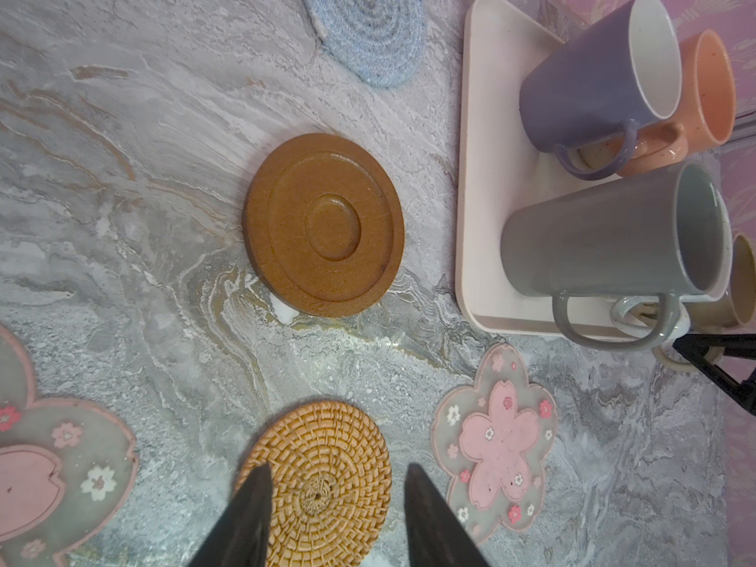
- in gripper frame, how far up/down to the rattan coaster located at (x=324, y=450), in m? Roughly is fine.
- The gripper should go 0.09 meters down.
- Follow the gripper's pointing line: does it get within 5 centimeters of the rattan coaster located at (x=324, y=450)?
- nope
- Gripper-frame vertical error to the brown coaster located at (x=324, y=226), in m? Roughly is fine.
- Move 0.03 meters up.
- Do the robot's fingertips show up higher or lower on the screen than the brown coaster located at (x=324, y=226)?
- In the camera image, the robot's fingertips appear lower than the brown coaster located at (x=324, y=226).
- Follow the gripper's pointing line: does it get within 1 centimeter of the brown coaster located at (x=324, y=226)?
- nope
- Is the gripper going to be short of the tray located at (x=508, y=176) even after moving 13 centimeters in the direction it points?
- yep
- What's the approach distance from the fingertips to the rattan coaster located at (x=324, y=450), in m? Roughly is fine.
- Close to 0.08 meters.
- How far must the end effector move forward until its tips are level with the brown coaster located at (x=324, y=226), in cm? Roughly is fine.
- I'd say 15 centimeters.
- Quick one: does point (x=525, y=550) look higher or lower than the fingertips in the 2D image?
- Point (x=525, y=550) is lower in the 2D image.
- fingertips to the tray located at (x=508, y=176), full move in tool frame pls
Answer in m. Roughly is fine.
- Shift 0.16 meters to the right, 0.04 meters up and 0.25 meters forward.
